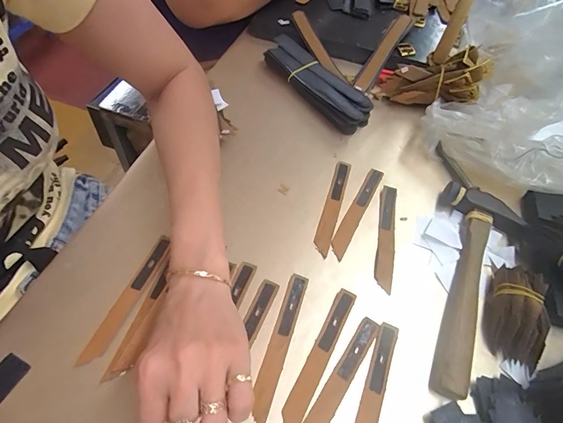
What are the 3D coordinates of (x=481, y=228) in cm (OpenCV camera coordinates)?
(20.7, 1.7, 37.0)

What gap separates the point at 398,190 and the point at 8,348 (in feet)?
1.290

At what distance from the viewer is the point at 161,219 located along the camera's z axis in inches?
14.19

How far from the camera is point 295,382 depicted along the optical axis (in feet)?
0.945

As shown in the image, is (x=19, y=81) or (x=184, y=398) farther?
(x=19, y=81)

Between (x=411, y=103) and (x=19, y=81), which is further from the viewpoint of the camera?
(x=411, y=103)

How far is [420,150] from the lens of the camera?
17.72 inches

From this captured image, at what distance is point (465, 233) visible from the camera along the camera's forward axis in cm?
37.3

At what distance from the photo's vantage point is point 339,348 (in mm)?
305

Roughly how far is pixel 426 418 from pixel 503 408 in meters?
0.059

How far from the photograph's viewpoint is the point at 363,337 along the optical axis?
31.0 cm

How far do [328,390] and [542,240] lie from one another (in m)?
0.250

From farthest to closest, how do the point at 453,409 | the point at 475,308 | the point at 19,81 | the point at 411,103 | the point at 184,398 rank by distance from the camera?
the point at 411,103 → the point at 475,308 → the point at 453,409 → the point at 19,81 → the point at 184,398

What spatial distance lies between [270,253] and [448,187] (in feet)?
0.705

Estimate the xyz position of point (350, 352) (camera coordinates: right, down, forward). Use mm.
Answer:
(58, 120, 304)

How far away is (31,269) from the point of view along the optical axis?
34.0cm

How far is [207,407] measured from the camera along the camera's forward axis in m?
0.209

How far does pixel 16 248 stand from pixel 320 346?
28.5 cm

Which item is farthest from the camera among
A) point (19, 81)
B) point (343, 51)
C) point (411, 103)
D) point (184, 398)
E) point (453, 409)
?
point (343, 51)

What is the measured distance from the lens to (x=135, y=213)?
0.368 meters

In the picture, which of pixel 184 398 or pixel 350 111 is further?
pixel 350 111

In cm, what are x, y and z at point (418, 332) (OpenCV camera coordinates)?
(12.1, 10.7, 31.6)

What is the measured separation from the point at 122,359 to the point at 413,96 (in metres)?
0.448
